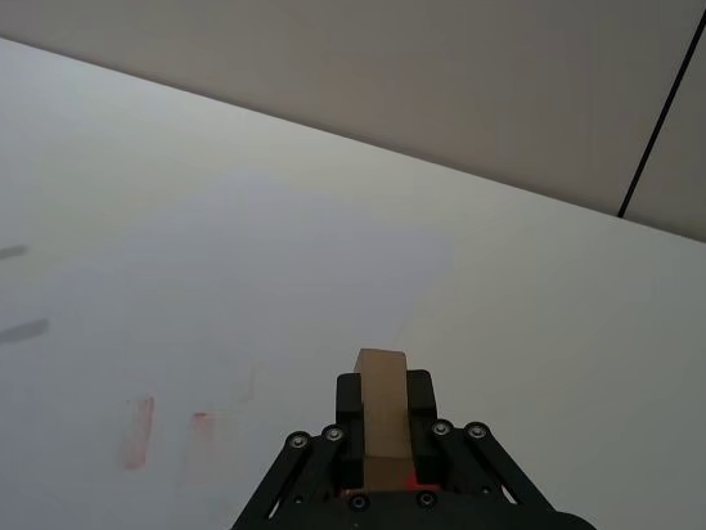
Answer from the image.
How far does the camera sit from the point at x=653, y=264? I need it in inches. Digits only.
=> 15.5
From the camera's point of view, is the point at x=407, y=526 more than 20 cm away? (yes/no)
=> no
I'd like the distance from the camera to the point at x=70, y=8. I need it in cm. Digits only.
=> 62.2
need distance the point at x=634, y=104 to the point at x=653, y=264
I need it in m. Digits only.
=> 0.138
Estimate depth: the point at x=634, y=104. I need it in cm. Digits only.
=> 41.6
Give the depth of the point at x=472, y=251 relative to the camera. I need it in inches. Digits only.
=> 15.3
